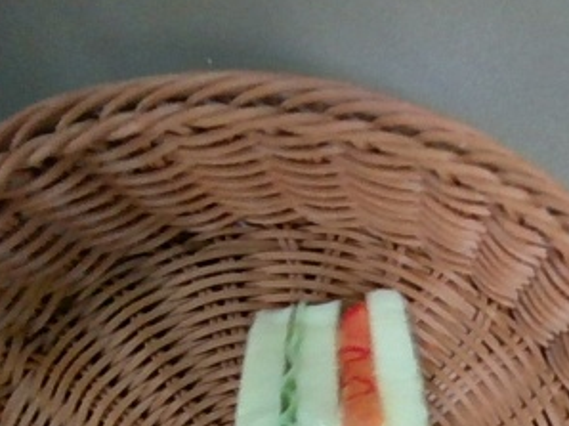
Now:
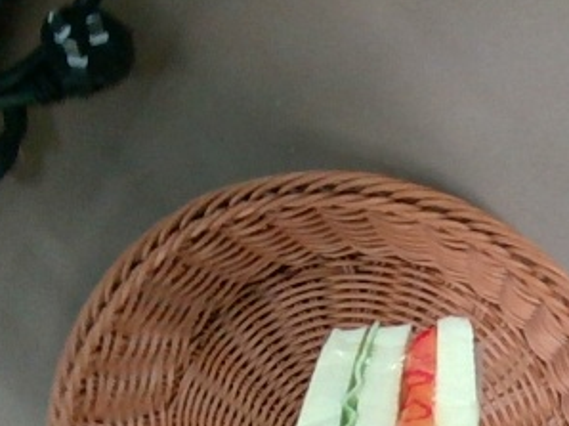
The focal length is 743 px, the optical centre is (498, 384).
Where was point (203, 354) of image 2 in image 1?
[46, 362]
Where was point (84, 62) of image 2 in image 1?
out of view
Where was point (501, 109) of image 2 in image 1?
[526, 29]
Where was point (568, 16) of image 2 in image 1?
out of view
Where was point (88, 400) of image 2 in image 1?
out of view
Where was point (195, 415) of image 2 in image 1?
out of view
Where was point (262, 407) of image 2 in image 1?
out of view
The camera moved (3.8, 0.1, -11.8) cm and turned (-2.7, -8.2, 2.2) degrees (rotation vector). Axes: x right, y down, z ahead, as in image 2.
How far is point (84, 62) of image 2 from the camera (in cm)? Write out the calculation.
Same point in image 1: out of view, so can't triangulate
Estimated depth ~ 34.6 cm
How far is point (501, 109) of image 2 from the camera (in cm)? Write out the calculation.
Same point in image 1: (526, 29)
Lens distortion: small
Without the rotation = (526, 29) rotated by (2.7, 8.2, -2.2) degrees = (621, -24)
Shift in y = -24 - 109 = -133 px
Pixels from centre = -24 - 384 = -408 px
Depth = (focal length * move down - pixels from centre * move ahead) / shift = (743 * 0.1 - (-408) * (-11.8)) / (-133) = (74.3 - 4814.4) / (-133) = -4740.1 / (-133) = 35.6 cm
